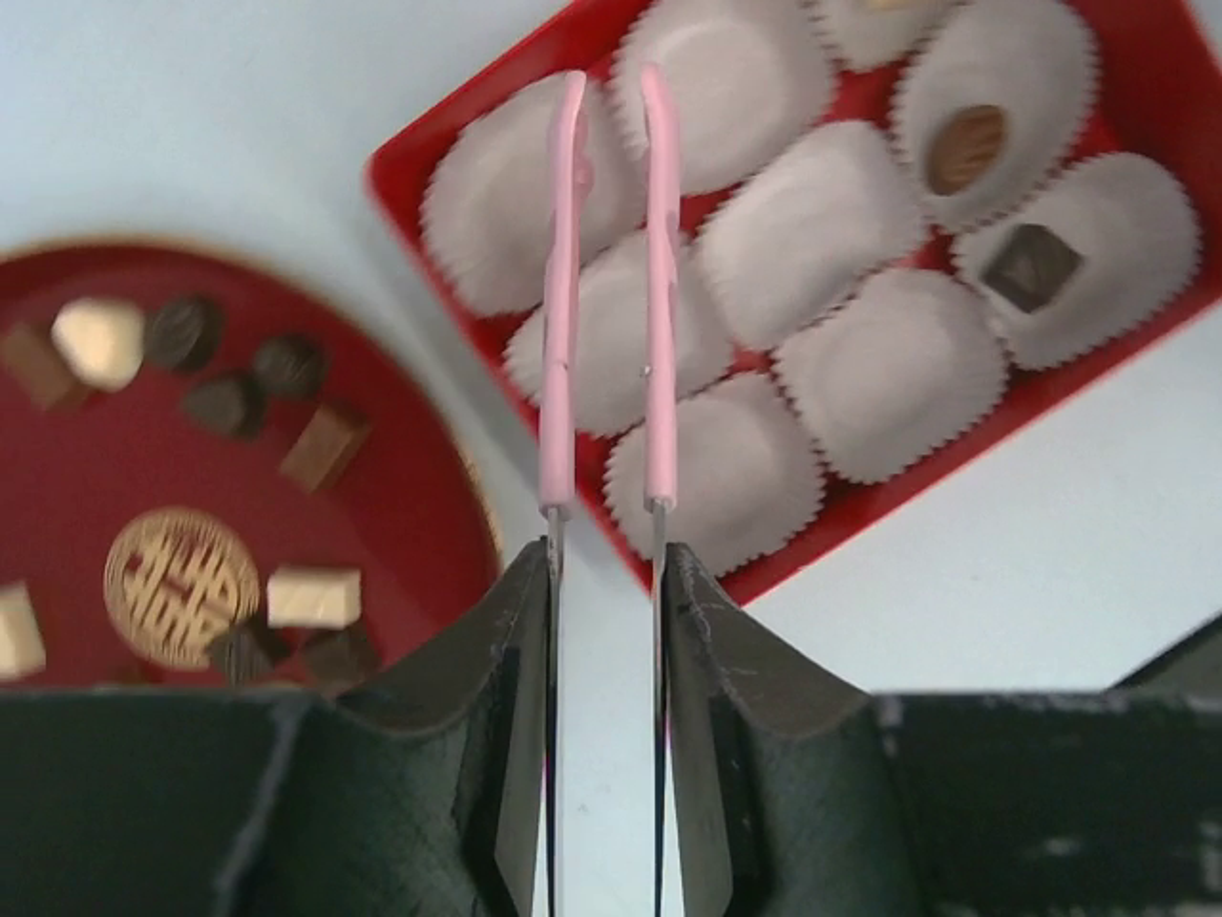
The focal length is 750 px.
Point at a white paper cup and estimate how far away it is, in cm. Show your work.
Position in the image: (829, 211)
Edge pixels: (713, 295), (896, 167)
Span in the image = √((896 − 713)² + (295 − 167)²) = 223 px
Real span ≈ 8.3 cm
Depth = focal length × real span / span in the image = 750 × 8.3 / 223 = 27.9 cm
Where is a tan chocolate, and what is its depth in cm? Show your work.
Position in the image: (969, 142)
Edge pixels: (944, 127), (985, 169)
Span in the image = √((985 − 944)² + (169 − 127)²) = 59 px
Real span ≈ 2.3 cm
Depth = focal length × real span / span in the image = 750 × 2.3 / 59 = 29.2 cm
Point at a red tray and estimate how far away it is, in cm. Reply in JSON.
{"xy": [1159, 106], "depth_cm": 25.8}
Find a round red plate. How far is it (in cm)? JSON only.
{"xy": [96, 467], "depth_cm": 32.3}
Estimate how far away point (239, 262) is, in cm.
29.0
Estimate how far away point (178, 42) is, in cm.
30.0
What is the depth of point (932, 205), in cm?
28.3
